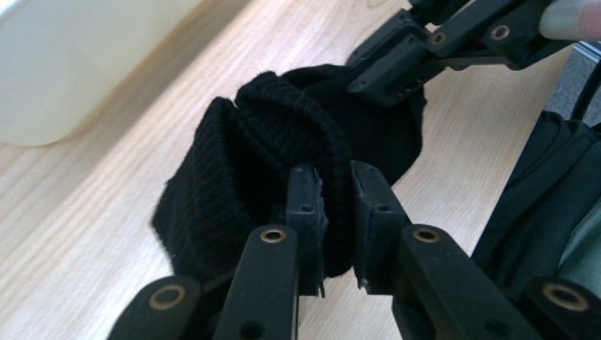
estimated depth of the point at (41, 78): 131 mm
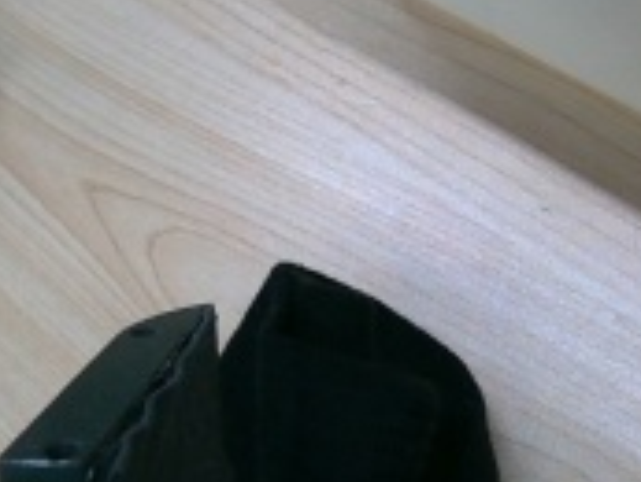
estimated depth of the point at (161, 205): 236 mm
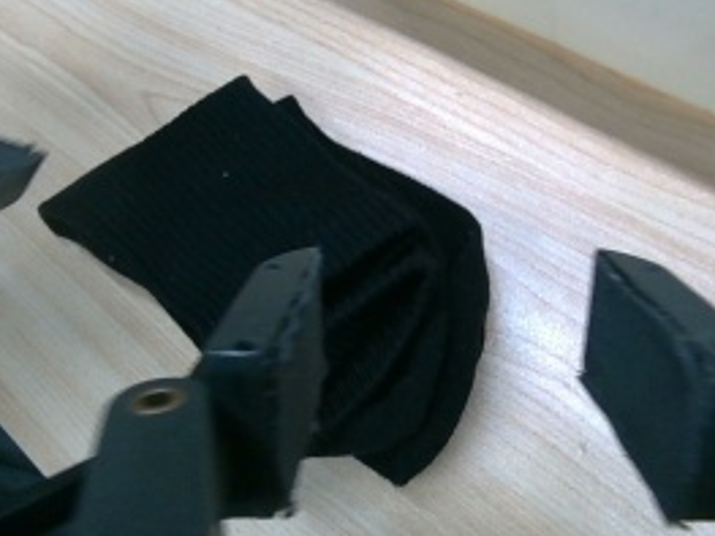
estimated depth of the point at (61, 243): 240 mm
